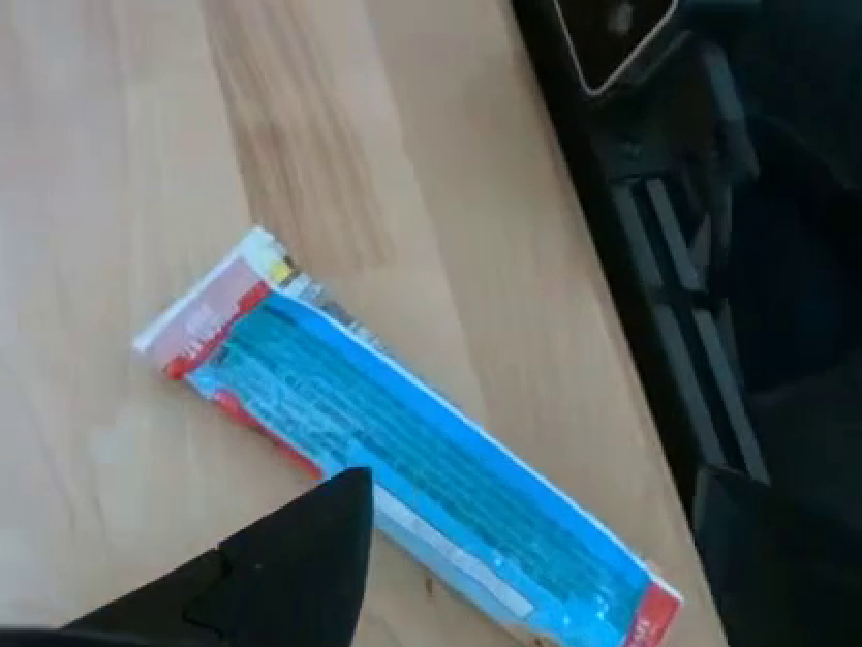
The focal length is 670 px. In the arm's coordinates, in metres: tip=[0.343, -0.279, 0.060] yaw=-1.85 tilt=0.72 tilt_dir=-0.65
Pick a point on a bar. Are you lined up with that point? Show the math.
Bar: at (404, 493)
Where the gripper would land if lowered vertically: (435, 525)
Error right in the image: about -0.007 m
Error up in the image: about 0.007 m
Image right, in the arm's axes = (cos(yaw), sin(yaw)) = (cos(-1.85), sin(-1.85)) = (-0.276, -0.961)
Image up, in the arm's axes = (-sin(yaw), cos(yaw)) = (0.961, -0.276)
Move = error right * image right + error up * image up = -0.007 * (-0.276, -0.961) + 0.007 * (0.961, -0.276) = (0.009, 0.005) m
New position = tip + move = (0.343, -0.279) + (0.009, 0.005) = (0.352, -0.274) m
Distance to move = sqrt(0.009^2 + 0.005^2) = 0.010 m
Lined up (within 0.02 m)? 0.010 < 0.02, so yes
